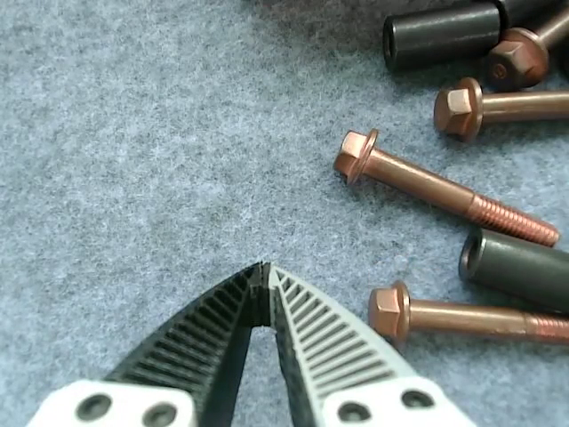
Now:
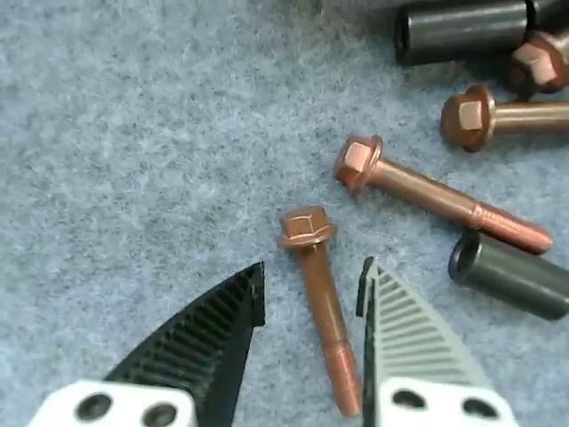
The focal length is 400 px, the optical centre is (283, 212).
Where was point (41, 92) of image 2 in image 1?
[68, 110]
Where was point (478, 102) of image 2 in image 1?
[465, 89]
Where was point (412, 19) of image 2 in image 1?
[395, 26]
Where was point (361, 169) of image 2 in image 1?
[357, 156]
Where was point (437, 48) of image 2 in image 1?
[421, 48]
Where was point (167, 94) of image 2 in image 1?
[179, 106]
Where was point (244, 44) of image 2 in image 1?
[249, 62]
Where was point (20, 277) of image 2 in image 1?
[27, 284]
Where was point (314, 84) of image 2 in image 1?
[312, 93]
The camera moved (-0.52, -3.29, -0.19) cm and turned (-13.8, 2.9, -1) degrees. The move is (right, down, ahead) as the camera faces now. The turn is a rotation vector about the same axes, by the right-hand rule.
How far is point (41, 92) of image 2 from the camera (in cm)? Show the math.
Same point in image 1: (68, 110)
Lens distortion: small
With the camera's turn undone = (68, 110) rotated by (13.8, -2.9, 1) degrees = (20, -12)
Parallax in y = -12 - 92 = -104 px
Pixels from centre = -12 - 212 = -224 px
Depth = (focal length · move down - pixels from centre · move ahead) / parallax = (400 · (-3.29) - (-224) · (-0.19)) / (-104) = (-1316 - 42.56) / (-104) = -1358.56 / (-104) = 13.1 cm
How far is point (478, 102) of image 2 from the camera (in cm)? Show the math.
Same point in image 1: (465, 89)
Lens distortion: small
With the camera's turn undone = (465, 89) rotated by (13.8, -2.9, 1) degrees = (463, -19)
Parallax in y = -19 - 102 = -121 px
Pixels from centre = -19 - 212 = -231 px
Depth = (focal length · move down - pixels from centre · move ahead) / parallax = (400 · (-3.29) - (-231) · (-0.19)) / (-121) = (-1316 - 43.89) / (-121) = -1359.89 / (-121) = 11.2 cm
